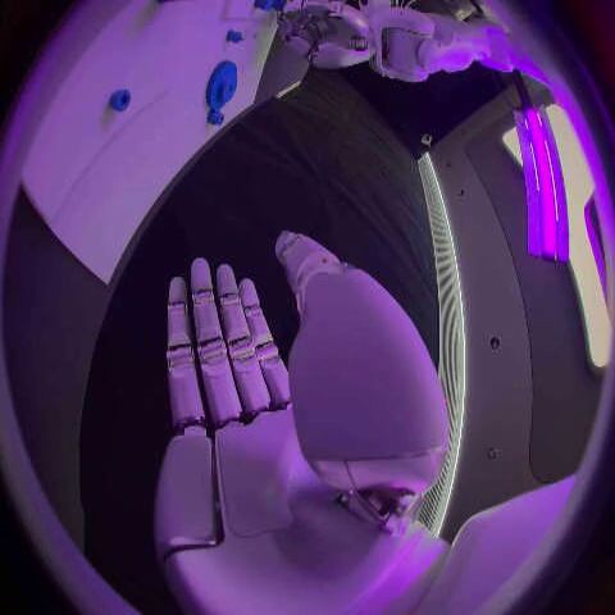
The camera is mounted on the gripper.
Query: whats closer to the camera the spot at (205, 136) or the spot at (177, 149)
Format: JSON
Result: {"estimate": "spot at (177, 149)"}
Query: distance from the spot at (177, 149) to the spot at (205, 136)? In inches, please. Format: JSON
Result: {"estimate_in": 2.5}
